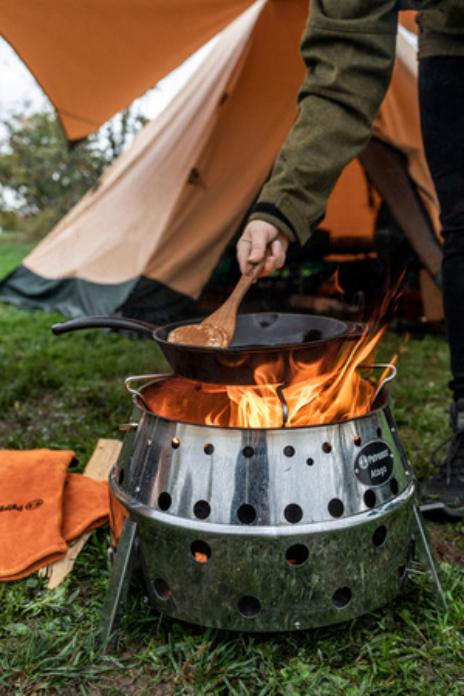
Q: What would the metal leg of stove near (x=118, y=583) measure tip to tip? Don't use digits.
A: nineteen centimetres
Q: what length is the cast iron skillet
Don't use digits.
A: forty-four centimetres
Q: Check the length of the stainless steel fire pit. Don't use digits.
A: forty centimetres
Q: What's the range from the camera to the metal leg of stove near (x=118, y=583)? Don't use digits.
A: one hundred thirty-six centimetres
